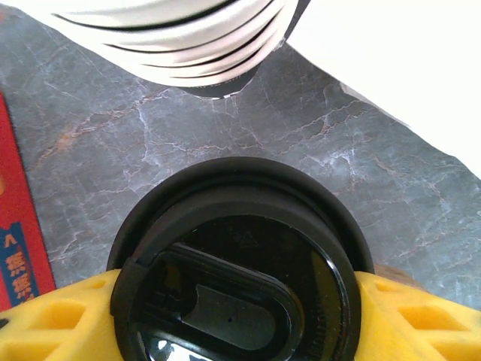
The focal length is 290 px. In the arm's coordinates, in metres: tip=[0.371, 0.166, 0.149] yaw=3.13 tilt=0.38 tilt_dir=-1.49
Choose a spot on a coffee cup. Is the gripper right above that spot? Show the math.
Coffee cup: at (240, 256)
Where the gripper would land: (244, 288)
Offset right in the picture ≈ -0.001 m
Offset up in the picture ≈ 0.015 m
Picture right, in the arm's axes = (cos(yaw), sin(yaw)) = (cos(3.13), sin(3.13)) = (-1.000, 0.012)
Picture up, in the arm's axes = (-sin(yaw), cos(yaw)) = (-0.012, -1.000)
Move = offset right × picture right + offset up × picture up = -0.001 × (-1.000, 0.012) + 0.015 × (-0.012, -1.000) = (0.001, -0.015) m
Target = tip + move = (0.371, 0.166) + (0.001, -0.015) = (0.372, 0.151) m
Distance to move = √(0.001² + (-0.015)²) = 0.015 m
Lined up (within 0.02 m)? 0.015 < 0.02, so yes
